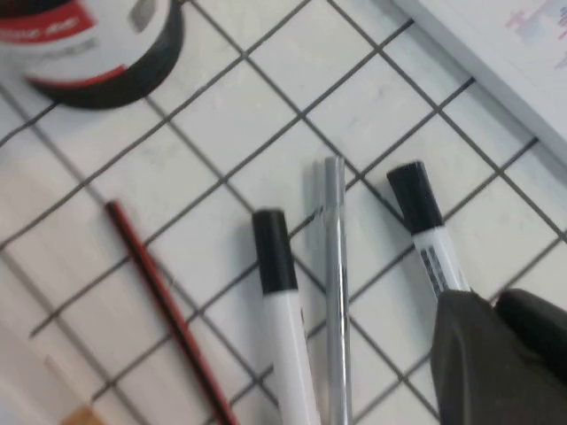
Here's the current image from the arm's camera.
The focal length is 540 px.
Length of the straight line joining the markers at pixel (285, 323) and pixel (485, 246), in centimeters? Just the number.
10

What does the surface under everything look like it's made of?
White tile with dark grout

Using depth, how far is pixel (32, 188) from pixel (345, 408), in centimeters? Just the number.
17

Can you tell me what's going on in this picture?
Two white markers with black ends, a slim silvery-grey stick and a dark red stick lie on a white surface with a dark grid of lines, with a few other objects around the edges.

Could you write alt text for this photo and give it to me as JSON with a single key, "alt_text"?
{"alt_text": "Close view of markers and thin sticks scattered on a white surface with dark grid lines, with a dark gripper at the lower right."}

